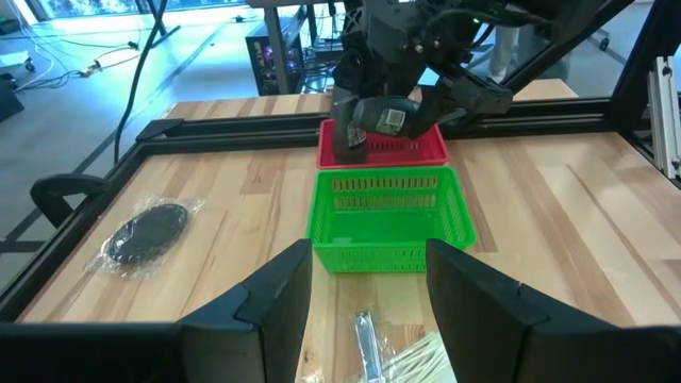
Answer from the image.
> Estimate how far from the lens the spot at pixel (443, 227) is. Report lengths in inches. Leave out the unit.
14.3
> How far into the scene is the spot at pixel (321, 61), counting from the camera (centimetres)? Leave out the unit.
245.9
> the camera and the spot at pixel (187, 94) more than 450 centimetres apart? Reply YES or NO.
NO.
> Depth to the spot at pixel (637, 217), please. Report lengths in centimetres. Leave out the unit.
37.3
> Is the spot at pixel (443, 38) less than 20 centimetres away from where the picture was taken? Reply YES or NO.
NO.
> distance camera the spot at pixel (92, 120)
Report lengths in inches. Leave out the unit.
99.6
